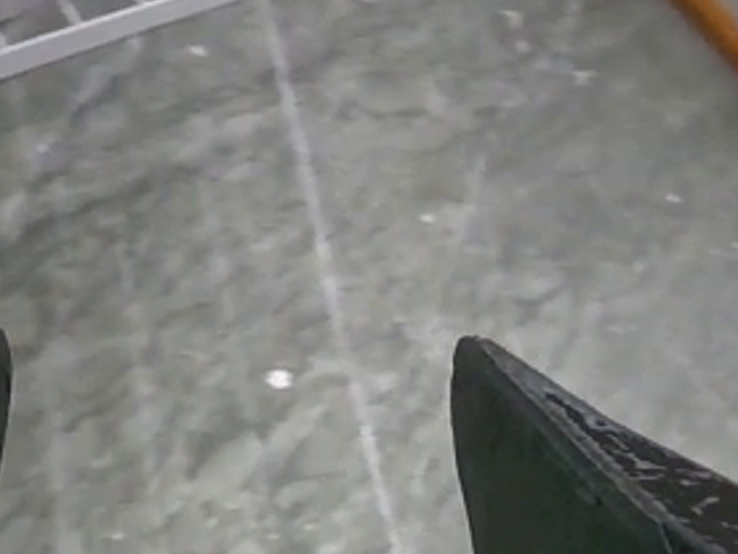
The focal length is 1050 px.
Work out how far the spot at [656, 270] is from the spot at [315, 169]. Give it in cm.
~15.8 centimetres

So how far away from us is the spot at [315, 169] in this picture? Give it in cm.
Approximately 39.1 centimetres.

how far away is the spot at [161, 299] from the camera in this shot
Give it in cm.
Maybe 33.6 centimetres.

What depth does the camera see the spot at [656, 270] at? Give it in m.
The spot at [656, 270] sits about 0.455 metres away.

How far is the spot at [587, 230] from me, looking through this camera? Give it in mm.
The camera is 446 millimetres from the spot at [587, 230].

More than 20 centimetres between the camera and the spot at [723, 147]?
yes

